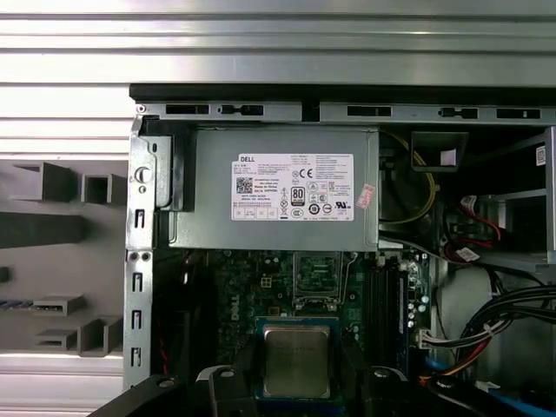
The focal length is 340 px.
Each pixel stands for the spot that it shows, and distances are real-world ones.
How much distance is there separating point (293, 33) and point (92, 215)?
301 mm

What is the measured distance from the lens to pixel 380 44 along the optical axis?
0.381 meters

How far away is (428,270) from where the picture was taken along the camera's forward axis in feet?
1.173

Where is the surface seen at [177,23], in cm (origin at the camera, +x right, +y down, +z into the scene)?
(-11.4, -21.4, 38.6)

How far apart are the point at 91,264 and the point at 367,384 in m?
0.354

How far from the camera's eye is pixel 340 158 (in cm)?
21.8

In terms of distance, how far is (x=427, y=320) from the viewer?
353mm

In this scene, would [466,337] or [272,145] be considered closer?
[272,145]

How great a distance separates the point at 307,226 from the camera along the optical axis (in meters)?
0.218

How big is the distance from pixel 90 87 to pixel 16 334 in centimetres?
28.4

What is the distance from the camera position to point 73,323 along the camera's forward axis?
369mm

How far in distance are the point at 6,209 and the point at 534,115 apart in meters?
0.490

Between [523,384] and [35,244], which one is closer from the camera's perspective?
[35,244]

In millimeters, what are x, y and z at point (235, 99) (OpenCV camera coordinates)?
(-26, -69, 210)

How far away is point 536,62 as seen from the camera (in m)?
0.378

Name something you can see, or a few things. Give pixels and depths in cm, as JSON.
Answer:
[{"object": "cpu", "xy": [297, 359], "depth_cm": 15.0}]

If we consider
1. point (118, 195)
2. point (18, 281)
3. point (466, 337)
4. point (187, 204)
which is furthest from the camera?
point (18, 281)

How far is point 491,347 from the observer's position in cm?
35.7
